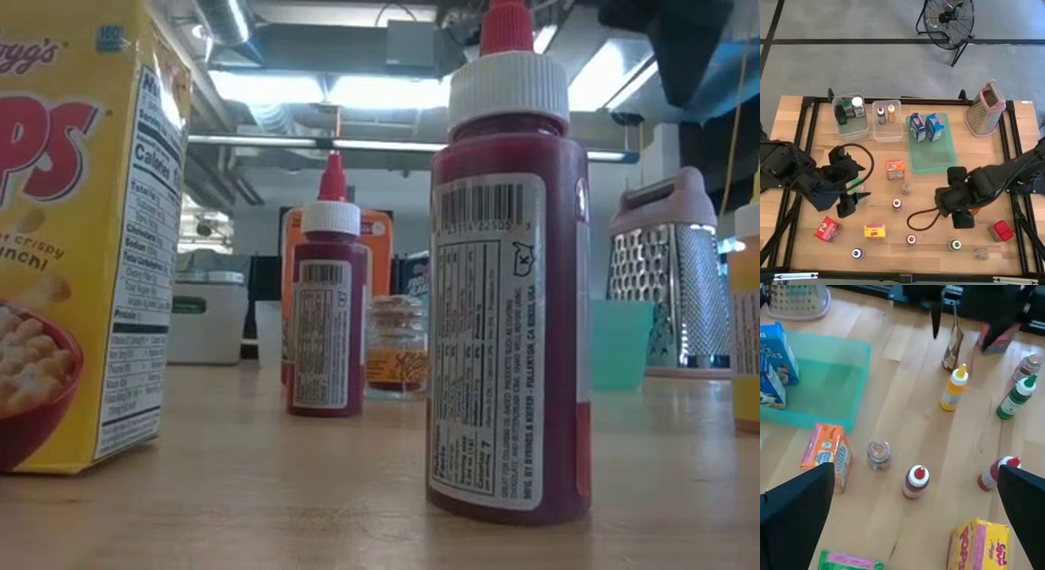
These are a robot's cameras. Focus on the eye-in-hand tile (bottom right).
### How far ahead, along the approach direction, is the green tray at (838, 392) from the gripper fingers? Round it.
43 cm forward.

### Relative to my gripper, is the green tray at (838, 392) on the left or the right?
Left, judging by the image.

